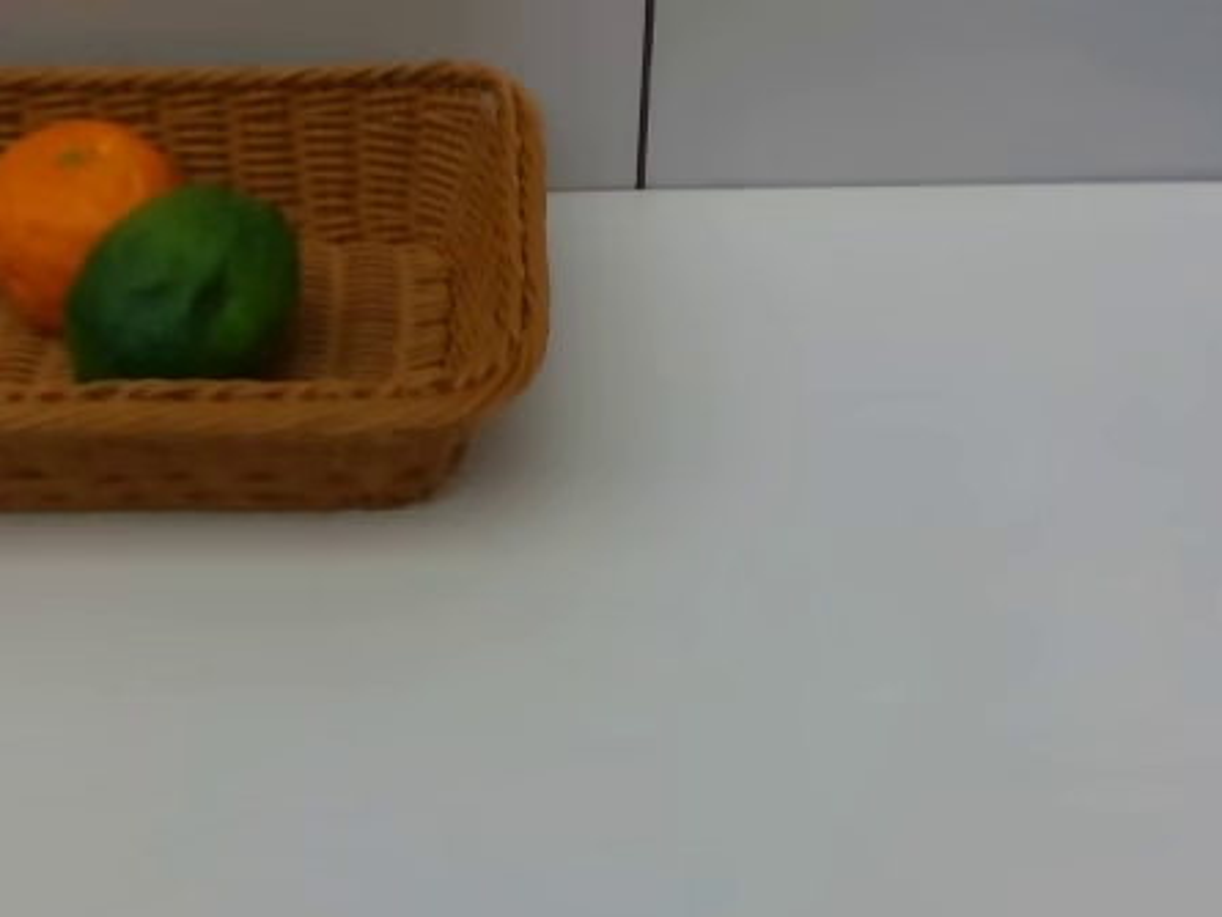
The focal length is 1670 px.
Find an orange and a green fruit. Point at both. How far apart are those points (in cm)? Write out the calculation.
Orange: at (61, 185), depth ≈ 57.0 cm
Green fruit: at (185, 295), depth ≈ 51.9 cm
Gap in the image plane ≈ 6.9 cm
Depth gap = 57.0 - 51.9 = 5.1 cm
Total distance = sqrt(gap in the image plane^2 + depth gap^2) = sqrt(6.9^2 + 5.1^2) = 8.6 cm
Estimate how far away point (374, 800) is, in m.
0.470
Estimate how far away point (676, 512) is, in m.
0.547
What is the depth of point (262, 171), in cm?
63.4
